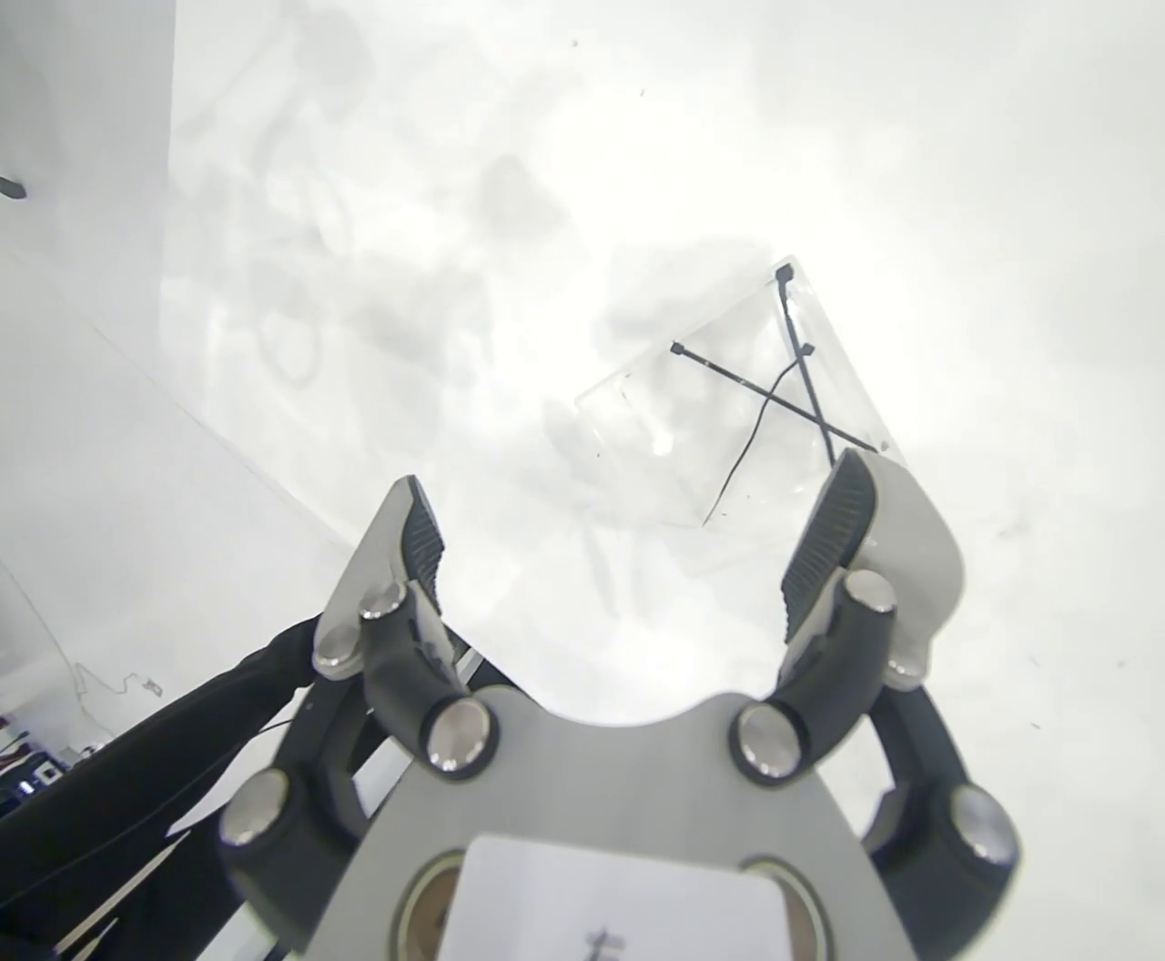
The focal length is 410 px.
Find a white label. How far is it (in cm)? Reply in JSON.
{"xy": [528, 899], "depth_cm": 4.6}
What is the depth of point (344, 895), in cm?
4.7
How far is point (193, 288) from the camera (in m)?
0.26
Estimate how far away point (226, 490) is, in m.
1.50
